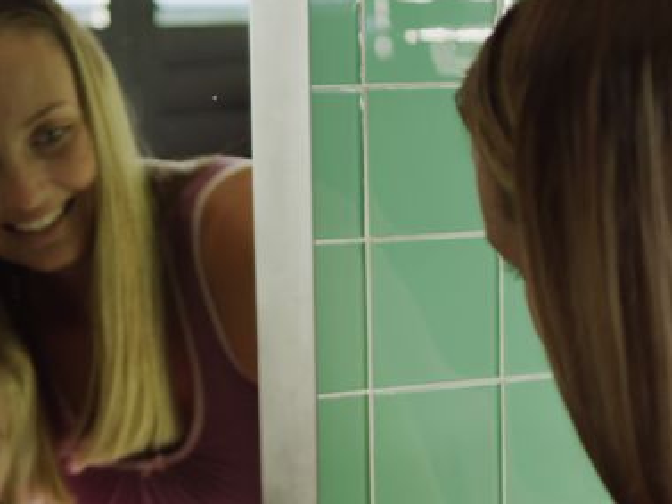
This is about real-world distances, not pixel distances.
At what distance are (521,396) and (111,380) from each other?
0.36 m

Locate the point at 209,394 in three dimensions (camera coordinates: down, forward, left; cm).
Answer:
(11, 136, 10)

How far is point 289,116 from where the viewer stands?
1360 millimetres

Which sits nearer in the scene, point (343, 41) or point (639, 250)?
point (639, 250)

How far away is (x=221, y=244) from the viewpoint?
1348 mm

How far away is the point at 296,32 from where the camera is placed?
1359 mm

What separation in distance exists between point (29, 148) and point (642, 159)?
0.59m

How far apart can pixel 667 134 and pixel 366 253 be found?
0.61m

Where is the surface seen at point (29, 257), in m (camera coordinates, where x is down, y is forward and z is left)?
(0.00, 1.29, 0.22)

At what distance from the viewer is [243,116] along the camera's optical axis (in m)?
1.34

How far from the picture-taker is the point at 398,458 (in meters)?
1.44

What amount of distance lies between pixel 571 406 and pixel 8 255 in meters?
0.54

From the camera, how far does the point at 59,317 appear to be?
4.27ft

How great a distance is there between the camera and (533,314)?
0.91 metres

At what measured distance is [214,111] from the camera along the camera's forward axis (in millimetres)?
1334

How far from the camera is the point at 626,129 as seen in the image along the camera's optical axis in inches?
32.3

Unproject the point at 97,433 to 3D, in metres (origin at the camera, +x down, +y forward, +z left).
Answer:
(0.13, 1.32, 0.17)

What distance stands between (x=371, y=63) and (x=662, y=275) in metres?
0.62

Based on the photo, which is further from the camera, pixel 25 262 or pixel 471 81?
pixel 25 262

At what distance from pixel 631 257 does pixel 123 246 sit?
572 mm

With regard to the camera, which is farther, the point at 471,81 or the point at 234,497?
the point at 234,497
